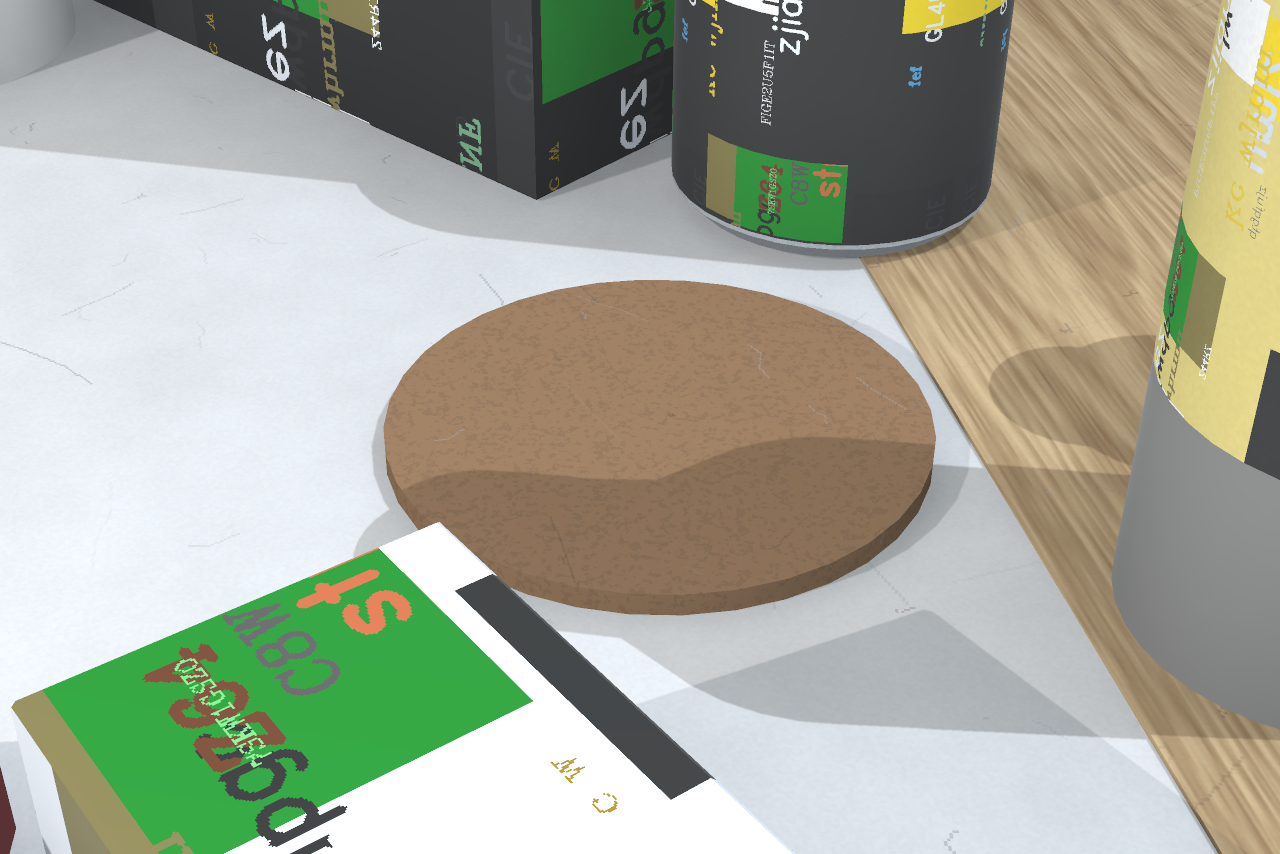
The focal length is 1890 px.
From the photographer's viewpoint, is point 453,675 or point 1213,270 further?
point 1213,270

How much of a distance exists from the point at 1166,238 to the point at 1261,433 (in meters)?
0.144

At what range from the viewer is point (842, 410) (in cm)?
32.2

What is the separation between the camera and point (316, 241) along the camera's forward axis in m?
0.377

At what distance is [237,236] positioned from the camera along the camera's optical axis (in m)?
0.378

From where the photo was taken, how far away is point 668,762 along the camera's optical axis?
19.9 cm

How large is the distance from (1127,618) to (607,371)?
10.1 cm

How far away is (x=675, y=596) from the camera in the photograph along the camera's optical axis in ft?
0.923

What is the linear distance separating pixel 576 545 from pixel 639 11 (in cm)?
14.6

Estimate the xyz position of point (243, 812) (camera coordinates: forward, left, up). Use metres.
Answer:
(0.192, 0.040, -0.039)

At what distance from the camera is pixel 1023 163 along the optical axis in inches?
15.96

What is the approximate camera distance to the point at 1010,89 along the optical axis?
0.436m

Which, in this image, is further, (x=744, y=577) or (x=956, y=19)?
(x=956, y=19)

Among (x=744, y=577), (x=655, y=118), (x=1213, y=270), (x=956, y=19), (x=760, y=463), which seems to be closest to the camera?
(x=1213, y=270)

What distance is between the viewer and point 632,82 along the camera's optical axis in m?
0.399

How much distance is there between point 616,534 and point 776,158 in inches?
3.86

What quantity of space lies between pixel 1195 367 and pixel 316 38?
23.6cm

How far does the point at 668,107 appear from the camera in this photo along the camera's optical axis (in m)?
0.412

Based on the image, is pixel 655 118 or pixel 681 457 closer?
pixel 681 457

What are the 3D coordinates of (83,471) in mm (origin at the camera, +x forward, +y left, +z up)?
(312, 92, -7)

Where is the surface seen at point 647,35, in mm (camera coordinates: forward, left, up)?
(397, -2, 82)

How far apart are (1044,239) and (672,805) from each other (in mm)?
214

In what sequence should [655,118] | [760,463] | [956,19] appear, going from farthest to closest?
[655,118], [956,19], [760,463]
